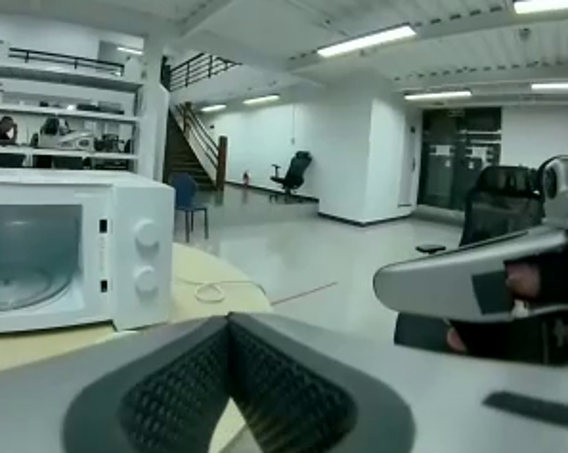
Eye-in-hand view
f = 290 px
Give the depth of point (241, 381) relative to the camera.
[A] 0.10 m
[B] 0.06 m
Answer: [A] 0.10 m
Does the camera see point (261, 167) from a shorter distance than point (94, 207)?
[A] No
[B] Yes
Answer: [A] No
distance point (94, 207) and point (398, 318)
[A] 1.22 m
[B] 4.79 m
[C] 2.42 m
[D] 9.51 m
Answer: [A] 1.22 m
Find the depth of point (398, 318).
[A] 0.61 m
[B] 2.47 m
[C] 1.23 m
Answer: [C] 1.23 m
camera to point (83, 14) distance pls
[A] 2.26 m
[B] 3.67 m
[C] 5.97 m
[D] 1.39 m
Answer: [A] 2.26 m
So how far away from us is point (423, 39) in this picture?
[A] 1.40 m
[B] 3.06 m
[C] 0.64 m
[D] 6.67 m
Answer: [B] 3.06 m
